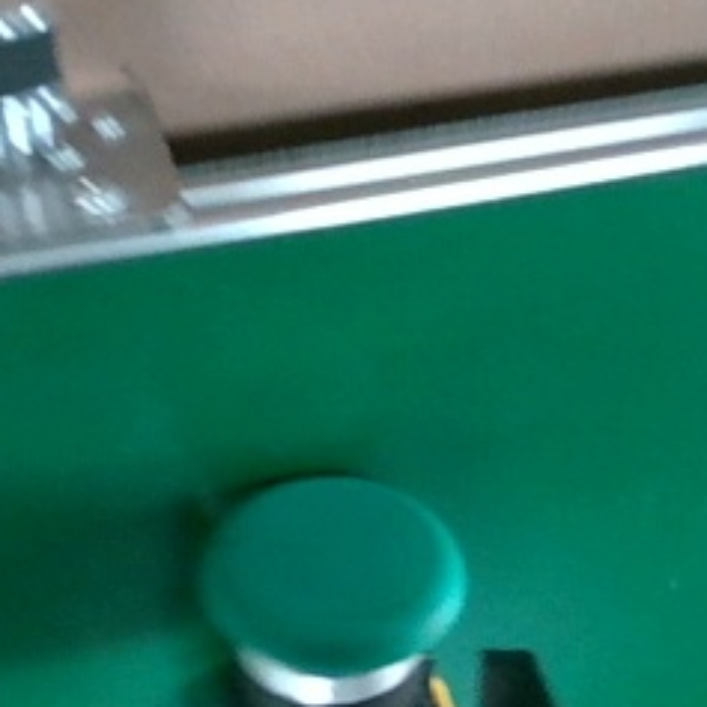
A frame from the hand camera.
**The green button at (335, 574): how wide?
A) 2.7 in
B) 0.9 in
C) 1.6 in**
C

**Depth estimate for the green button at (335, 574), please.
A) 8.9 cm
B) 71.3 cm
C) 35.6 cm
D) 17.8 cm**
D

